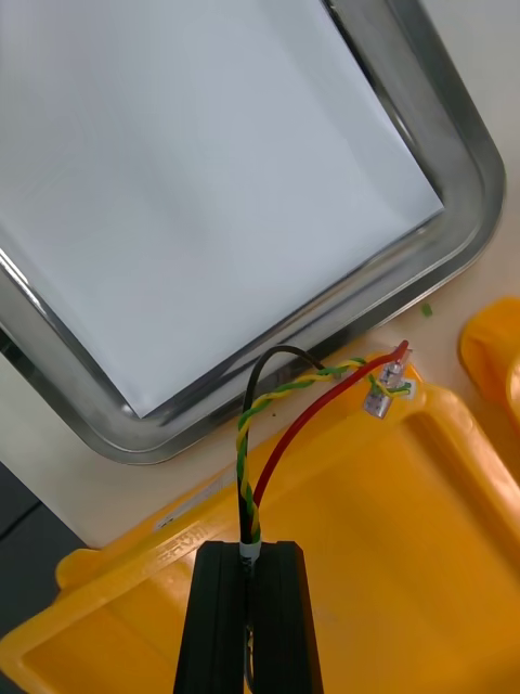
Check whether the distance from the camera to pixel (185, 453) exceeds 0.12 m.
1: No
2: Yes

2

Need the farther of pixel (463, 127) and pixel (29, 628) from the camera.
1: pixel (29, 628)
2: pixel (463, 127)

1

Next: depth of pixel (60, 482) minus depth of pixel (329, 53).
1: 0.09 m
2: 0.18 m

1

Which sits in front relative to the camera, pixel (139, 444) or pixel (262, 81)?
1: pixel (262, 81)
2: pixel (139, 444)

1

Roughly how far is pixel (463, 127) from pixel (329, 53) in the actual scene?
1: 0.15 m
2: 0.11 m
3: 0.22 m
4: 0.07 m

4

